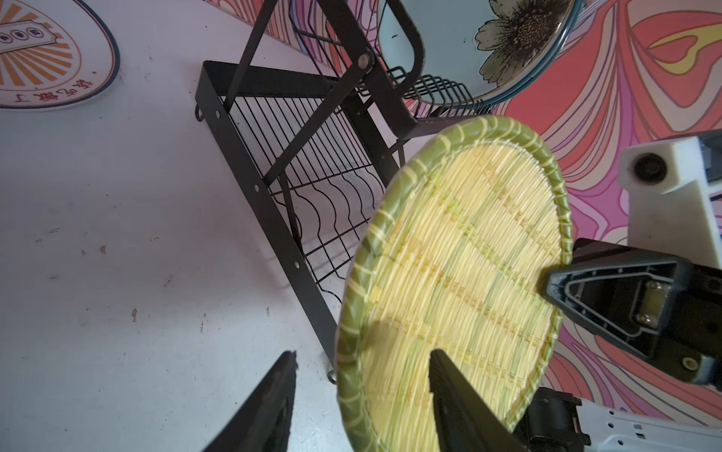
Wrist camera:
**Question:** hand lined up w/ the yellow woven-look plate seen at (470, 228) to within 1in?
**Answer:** No

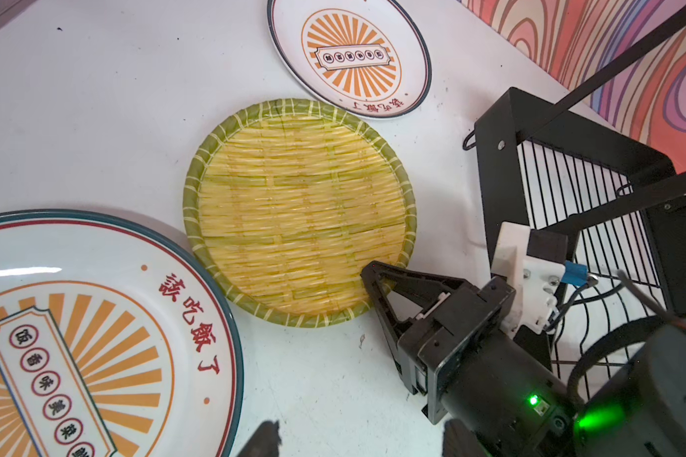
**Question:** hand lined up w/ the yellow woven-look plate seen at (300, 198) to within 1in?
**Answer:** No

